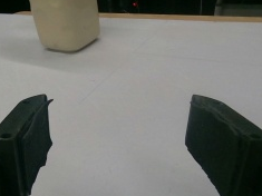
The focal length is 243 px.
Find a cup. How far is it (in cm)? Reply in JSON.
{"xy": [61, 10], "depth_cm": 32.4}
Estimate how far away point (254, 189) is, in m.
0.072
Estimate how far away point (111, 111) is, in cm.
23.3
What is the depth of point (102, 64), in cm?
32.4
